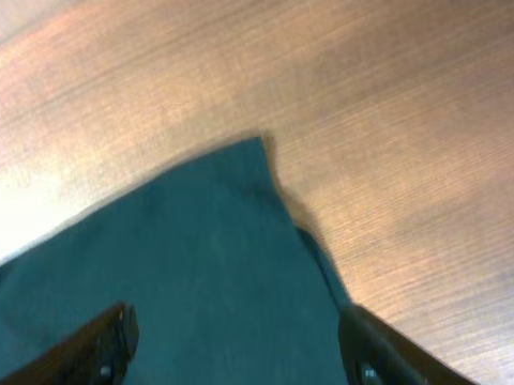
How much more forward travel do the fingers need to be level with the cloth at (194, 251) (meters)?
Approximately 0.145 m.
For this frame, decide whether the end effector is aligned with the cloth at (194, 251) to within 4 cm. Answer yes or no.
no
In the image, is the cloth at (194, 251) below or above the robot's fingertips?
Above.
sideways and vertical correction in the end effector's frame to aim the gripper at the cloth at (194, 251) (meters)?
0.033 m left, then 0.077 m down.
